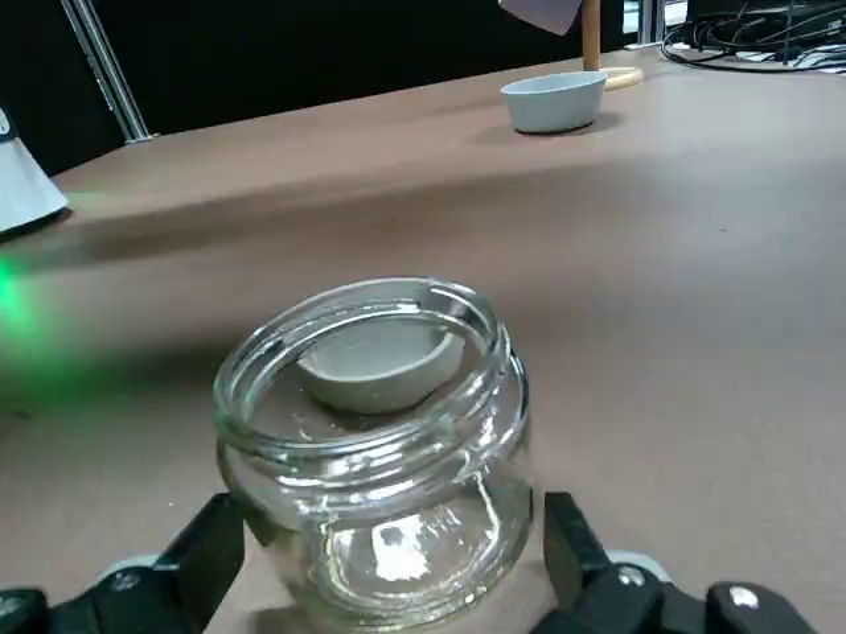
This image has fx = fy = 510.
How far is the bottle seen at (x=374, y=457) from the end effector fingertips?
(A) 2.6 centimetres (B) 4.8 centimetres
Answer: B
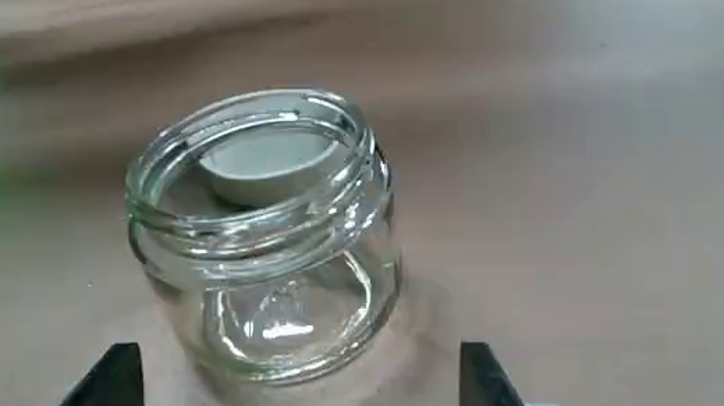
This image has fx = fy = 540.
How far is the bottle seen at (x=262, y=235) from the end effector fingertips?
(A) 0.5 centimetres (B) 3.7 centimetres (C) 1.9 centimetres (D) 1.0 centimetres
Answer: B
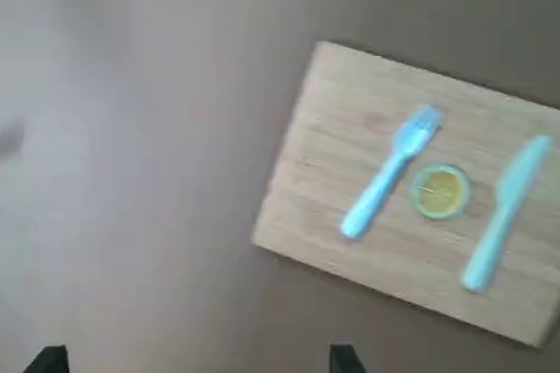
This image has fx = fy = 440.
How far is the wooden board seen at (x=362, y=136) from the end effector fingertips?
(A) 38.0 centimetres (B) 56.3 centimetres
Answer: A
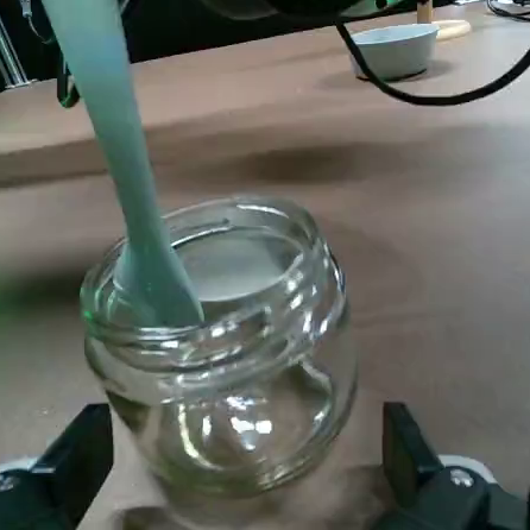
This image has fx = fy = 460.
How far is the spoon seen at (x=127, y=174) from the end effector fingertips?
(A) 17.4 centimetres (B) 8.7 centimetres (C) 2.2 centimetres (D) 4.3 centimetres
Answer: B
